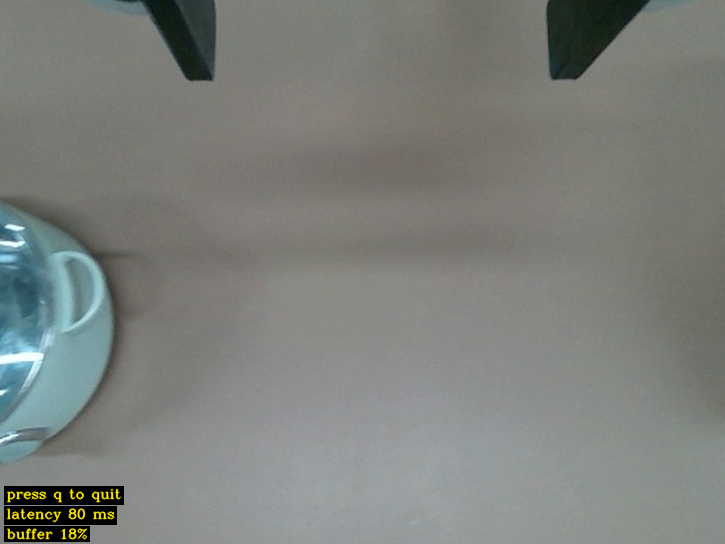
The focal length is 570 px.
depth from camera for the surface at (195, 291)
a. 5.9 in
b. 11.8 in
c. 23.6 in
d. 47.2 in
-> c.
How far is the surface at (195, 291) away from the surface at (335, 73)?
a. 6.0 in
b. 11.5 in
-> b.
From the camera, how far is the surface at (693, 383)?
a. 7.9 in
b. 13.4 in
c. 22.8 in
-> c.
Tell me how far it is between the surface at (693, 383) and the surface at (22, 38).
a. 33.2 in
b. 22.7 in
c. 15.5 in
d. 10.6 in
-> a.
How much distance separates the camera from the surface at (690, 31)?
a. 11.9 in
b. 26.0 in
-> b.
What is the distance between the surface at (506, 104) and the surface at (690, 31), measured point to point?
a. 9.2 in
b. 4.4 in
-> a.
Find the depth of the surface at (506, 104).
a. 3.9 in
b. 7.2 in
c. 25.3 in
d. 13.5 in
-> c.
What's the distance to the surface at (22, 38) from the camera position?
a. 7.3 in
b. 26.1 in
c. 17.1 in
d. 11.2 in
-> b.
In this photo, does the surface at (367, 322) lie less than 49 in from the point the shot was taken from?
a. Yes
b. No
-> a.
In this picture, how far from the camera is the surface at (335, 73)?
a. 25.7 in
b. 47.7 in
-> a.
